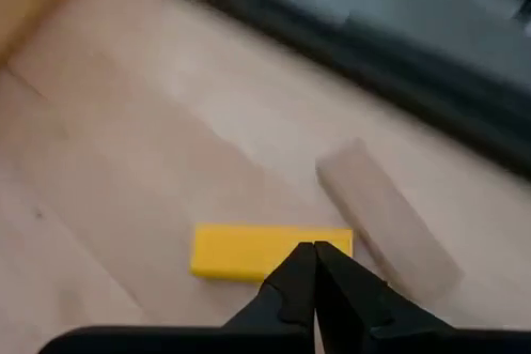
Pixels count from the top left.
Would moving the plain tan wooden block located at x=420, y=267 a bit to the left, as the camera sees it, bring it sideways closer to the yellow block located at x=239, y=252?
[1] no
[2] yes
2
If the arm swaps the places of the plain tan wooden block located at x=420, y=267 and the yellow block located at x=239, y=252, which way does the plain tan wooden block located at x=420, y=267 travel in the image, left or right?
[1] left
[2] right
1
